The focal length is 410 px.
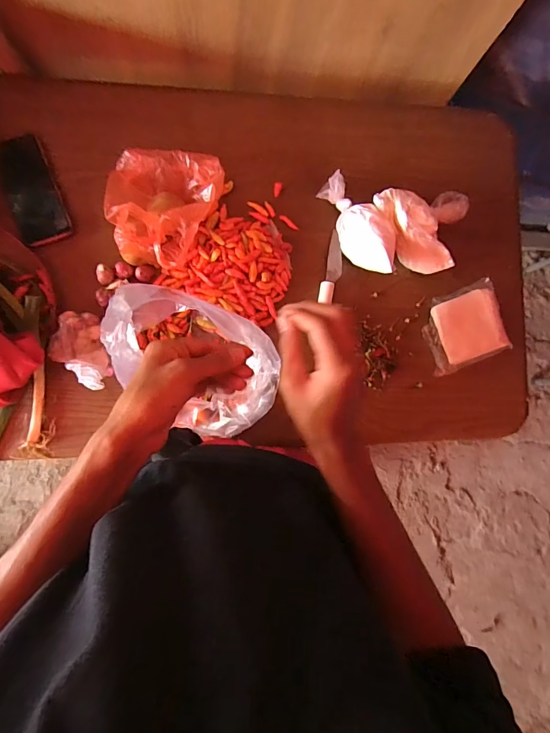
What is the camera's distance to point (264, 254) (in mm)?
667

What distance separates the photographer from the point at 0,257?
60.9 centimetres

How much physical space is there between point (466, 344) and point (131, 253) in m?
0.571

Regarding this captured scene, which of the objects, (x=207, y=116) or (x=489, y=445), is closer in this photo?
(x=207, y=116)

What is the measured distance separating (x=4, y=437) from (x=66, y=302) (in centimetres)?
22.6

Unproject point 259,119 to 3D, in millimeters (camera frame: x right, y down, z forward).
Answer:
(-27, -433, 713)

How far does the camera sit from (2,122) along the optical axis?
0.663m

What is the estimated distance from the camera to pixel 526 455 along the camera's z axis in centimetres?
155.3

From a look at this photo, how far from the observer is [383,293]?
27.99 inches

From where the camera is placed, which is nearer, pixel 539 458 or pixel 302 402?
pixel 302 402

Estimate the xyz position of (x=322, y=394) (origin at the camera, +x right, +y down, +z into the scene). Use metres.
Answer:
(0.040, 0.023, 0.339)

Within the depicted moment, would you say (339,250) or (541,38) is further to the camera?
(541,38)

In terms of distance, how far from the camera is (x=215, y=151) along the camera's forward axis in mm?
684

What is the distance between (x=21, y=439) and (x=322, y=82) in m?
0.813

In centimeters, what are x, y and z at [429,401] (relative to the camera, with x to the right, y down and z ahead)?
(26.9, 6.0, 70.5)

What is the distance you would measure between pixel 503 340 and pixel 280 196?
1.511ft

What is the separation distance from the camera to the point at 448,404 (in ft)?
2.317

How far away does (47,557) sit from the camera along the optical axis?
28.7cm

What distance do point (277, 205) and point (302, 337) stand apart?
1.402 ft

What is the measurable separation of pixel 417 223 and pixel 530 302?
122.0cm

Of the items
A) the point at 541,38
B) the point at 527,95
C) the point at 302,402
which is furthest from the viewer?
the point at 527,95

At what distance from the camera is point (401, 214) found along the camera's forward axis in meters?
0.658

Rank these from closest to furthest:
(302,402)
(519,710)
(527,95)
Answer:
(302,402)
(527,95)
(519,710)
